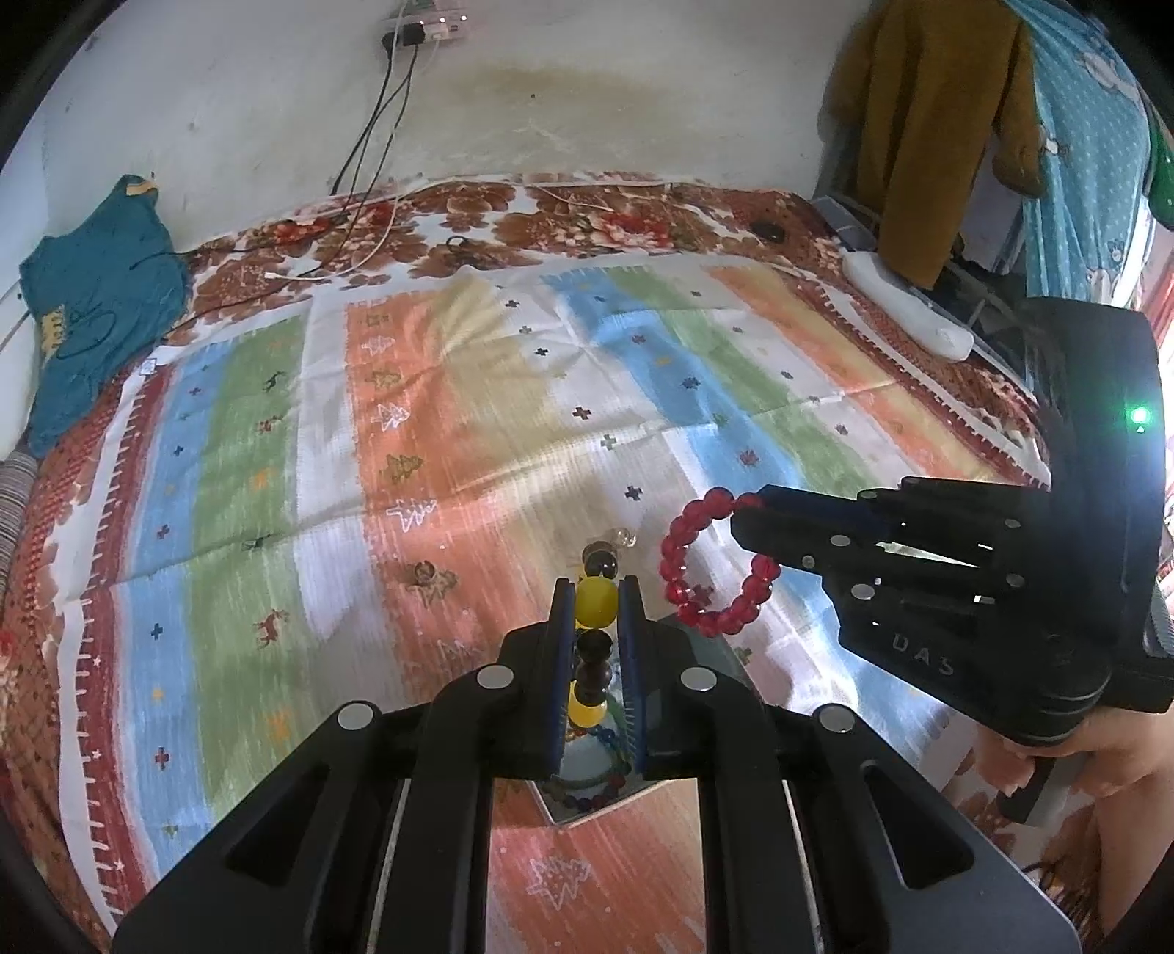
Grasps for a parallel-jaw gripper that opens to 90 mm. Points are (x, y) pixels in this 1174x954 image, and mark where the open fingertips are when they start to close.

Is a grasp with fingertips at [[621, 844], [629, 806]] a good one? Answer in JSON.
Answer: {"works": false, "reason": "finger_hits_object"}

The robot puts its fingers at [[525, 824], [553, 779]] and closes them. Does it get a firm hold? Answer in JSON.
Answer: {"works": true}

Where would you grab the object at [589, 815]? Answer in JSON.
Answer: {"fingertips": [[564, 844], [575, 787]]}

